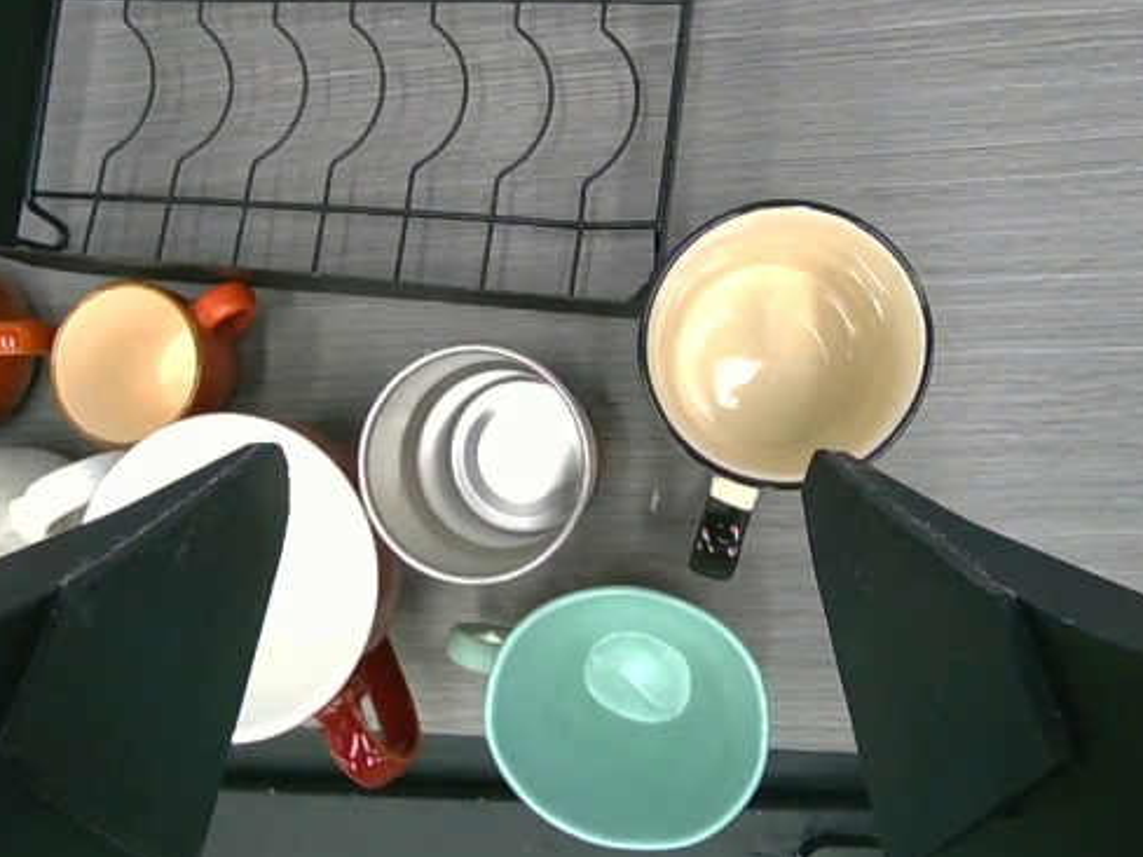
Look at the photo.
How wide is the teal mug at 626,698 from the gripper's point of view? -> Close to 9.4cm.
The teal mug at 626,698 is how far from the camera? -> Estimated at 35.7cm.
